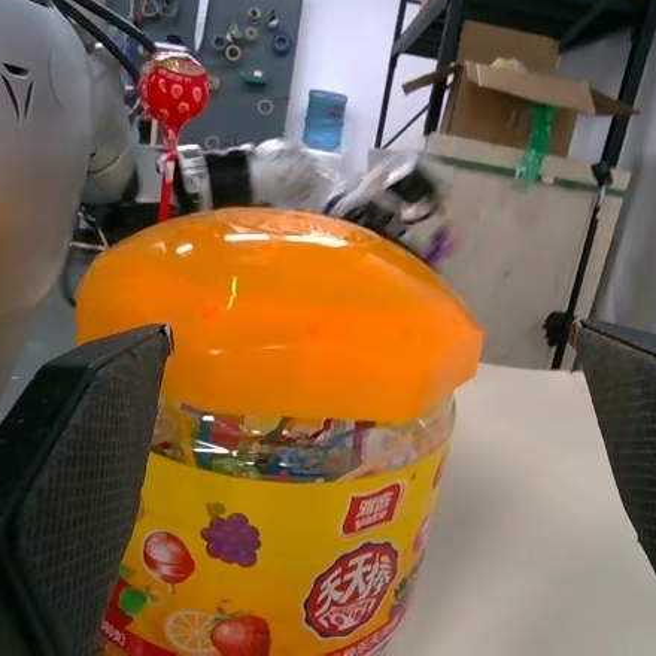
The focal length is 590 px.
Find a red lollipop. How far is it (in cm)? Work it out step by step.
Pixel: (167, 558)
Endpoints: (147, 537), (187, 577)
Apparent span = √((187 − 147)² + (577 − 537)²) = 57 px
Physical span ≈ 1.7 cm
Depth = focal length × physical span ÷ apparent span = 590 × 1.7 ÷ 57 = 17.6 cm
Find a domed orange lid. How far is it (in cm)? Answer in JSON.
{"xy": [303, 316], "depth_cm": 16.3}
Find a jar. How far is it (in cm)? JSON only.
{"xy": [322, 354], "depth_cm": 15.9}
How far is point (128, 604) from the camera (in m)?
0.180
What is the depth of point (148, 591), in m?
0.176
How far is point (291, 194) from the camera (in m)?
0.411
